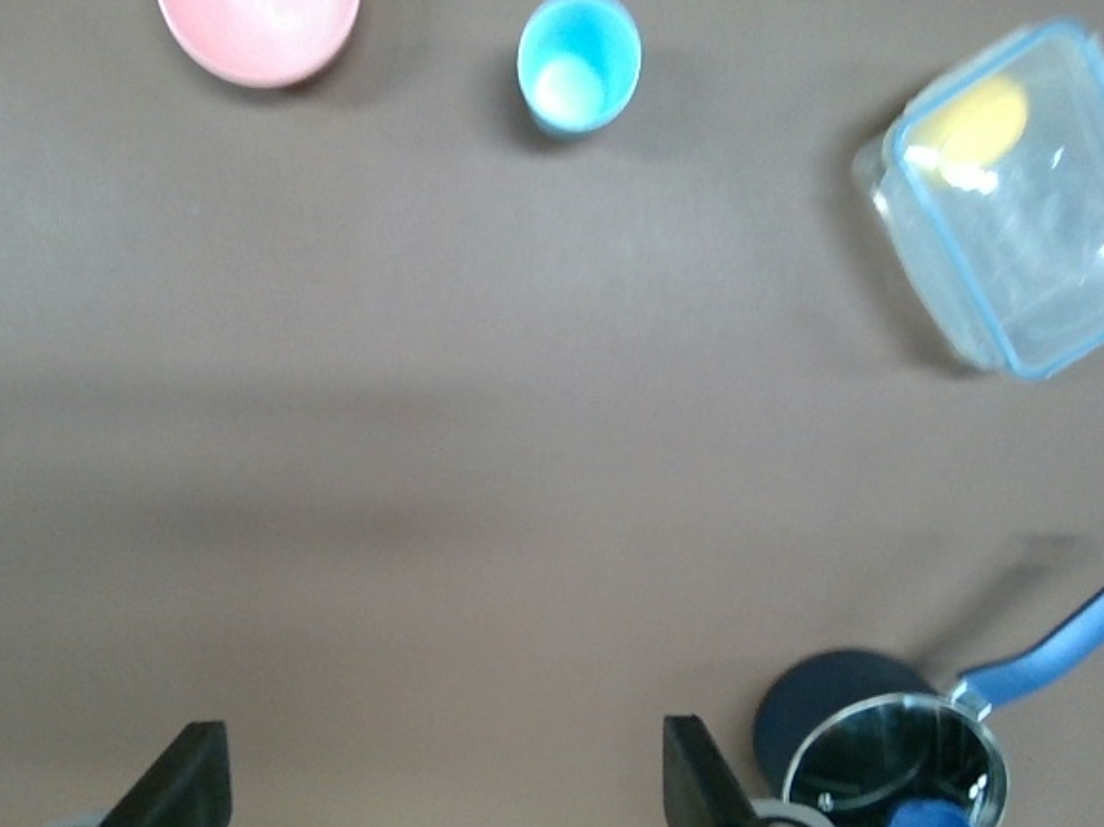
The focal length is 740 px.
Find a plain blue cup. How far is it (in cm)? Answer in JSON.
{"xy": [580, 44], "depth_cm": 51.0}
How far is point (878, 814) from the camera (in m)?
0.596
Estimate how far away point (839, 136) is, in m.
0.536
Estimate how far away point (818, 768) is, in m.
0.593
